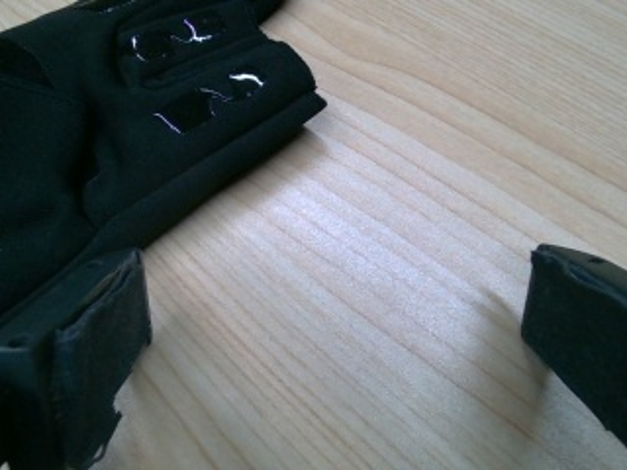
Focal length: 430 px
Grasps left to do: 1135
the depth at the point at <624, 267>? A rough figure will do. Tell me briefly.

It's roughly 117mm from the lens.

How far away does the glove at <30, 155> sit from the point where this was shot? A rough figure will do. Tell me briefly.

Roughly 108mm.

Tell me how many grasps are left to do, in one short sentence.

There are 1135 grasps left to do.

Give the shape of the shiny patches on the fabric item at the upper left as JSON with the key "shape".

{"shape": "roughly rectangular"}

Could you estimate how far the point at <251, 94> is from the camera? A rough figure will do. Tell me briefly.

The camera is 123mm from the point at <251, 94>.

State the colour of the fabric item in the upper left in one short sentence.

The fabric item is black.

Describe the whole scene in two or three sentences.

A dark fabric item with glossy patches, which looks like a glove, lies on a light wooden surface with visible grain. Two dark gripper fingers reach in from the lower left and the right edge. The surface between the fingers is empty.

